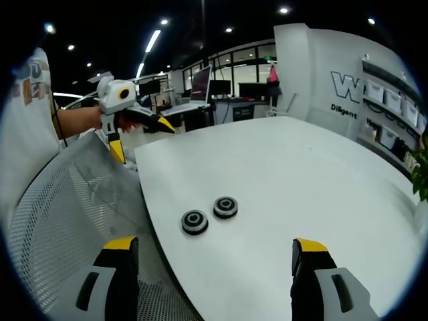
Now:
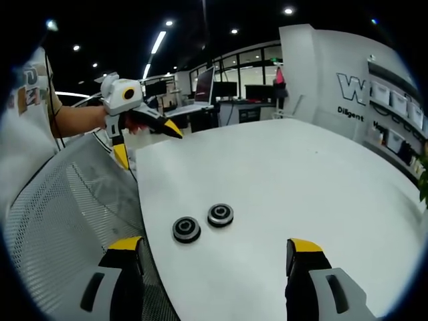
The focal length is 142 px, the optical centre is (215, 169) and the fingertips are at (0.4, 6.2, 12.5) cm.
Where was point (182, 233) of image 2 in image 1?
[190, 225]
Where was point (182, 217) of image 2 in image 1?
[190, 210]
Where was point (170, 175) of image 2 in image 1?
[170, 172]
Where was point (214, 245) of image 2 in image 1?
[221, 236]
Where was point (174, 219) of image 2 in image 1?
[183, 212]
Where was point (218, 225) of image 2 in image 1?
[224, 217]
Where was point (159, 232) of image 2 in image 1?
[167, 225]
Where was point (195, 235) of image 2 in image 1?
[203, 227]
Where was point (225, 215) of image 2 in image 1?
[230, 207]
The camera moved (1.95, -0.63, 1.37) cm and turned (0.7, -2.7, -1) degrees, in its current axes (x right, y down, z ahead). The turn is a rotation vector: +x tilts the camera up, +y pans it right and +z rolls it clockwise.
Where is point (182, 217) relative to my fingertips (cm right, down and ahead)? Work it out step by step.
Same point in image 1: (190, 210)
Lens distortion: too large to triangulate
Depth ≈ 21.5 cm
Right of the camera ≈ -5.4 cm
Down from the camera ≈ 7.8 cm
Offset = (right, down, depth) − fingertips = (-5.4, 7.8, 21.5) − (0.4, 6.2, 12.5) = (-5.8, 1.6, 9.0) cm
Is that point where the fingertips would close? no
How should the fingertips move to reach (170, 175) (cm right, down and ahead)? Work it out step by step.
Same point in image 1: (170, 172)
Lens distortion: small
With the camera's turn undone = (170, 172) rotated by (-0.7, 2.7, 1) degrees = (177, 173)
Shift in x = 177 − 170 = 7 px, too small to triangulate
Depth ≈ 35.5 cm
Right of the camera ≈ -11.9 cm
Down from the camera ≈ 1.6 cm
Offset = (right, down, depth) − fingertips = (-11.9, 1.6, 35.5) − (0.4, 6.2, 12.5) = (-12.3, -4.6, 23.0) cm
Is that point where the fingertips would close? no
